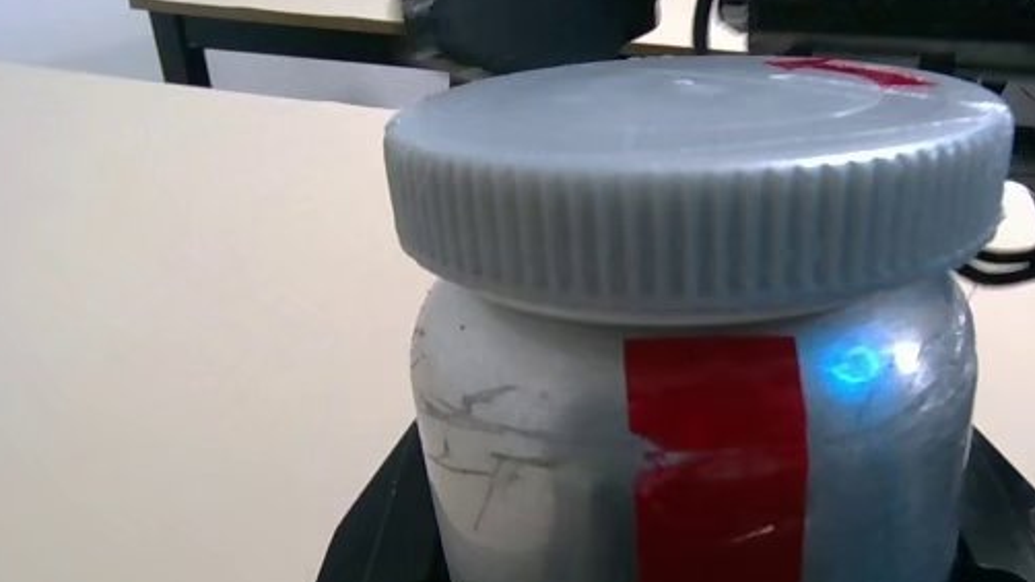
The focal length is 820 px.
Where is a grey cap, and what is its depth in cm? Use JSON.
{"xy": [697, 172], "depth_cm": 6.0}
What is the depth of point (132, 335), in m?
0.36
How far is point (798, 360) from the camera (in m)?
0.07
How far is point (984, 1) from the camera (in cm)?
13.5
